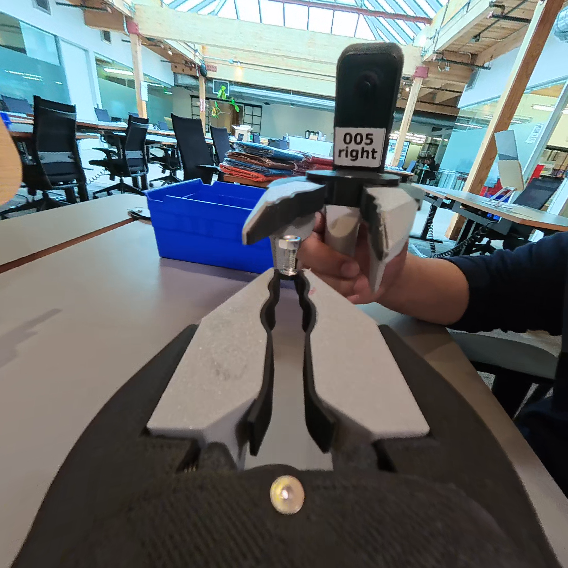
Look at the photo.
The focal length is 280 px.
Query: how far away is the spot at pixel (250, 233) from the camera in this shot
Measure in inches. A rough figure will do. Spell it out.
Result: Five inches.
Query: How far is the spot at pixel (378, 78) from me, looking through this camera? Measure in inches. A rough figure will do. Spell it out.
Result: Eight inches.
Query: How much farther away does the spot at pixel (91, 211) sit than the spot at pixel (406, 319)? Measure in inches. A rough figure will do. Spell it out.
Result: Ten inches.
